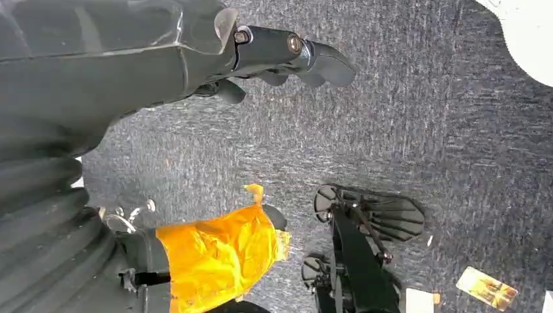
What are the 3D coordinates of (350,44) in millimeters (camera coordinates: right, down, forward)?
(126, -190, 483)

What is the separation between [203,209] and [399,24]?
59.2 cm

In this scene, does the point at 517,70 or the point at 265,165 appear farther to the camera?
the point at 265,165

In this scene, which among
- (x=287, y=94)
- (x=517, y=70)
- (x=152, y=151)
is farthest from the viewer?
(x=152, y=151)

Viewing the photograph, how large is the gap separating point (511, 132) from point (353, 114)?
0.231 metres

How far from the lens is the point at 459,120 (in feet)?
1.394

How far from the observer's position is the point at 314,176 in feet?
1.850

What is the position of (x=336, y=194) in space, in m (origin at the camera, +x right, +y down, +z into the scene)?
(0.114, 0.072, 0.537)

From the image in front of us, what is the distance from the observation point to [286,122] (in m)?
0.572

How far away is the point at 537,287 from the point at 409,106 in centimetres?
33.8

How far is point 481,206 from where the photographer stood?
1.418 ft

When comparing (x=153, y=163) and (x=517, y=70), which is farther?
(x=153, y=163)

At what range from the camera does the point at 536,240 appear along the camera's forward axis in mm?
406

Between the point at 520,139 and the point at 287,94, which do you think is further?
the point at 287,94

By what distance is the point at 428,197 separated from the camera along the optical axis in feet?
1.532

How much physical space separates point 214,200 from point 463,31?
23.52 inches

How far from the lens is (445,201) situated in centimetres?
45.6

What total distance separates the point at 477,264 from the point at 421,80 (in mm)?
314

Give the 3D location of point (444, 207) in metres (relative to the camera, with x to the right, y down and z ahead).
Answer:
(0.277, 0.084, 0.458)

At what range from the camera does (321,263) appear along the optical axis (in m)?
0.584

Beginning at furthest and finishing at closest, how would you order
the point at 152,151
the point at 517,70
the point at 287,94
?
the point at 152,151, the point at 287,94, the point at 517,70

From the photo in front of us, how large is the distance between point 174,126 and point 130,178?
0.266 meters

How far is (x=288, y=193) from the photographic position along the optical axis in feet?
1.975
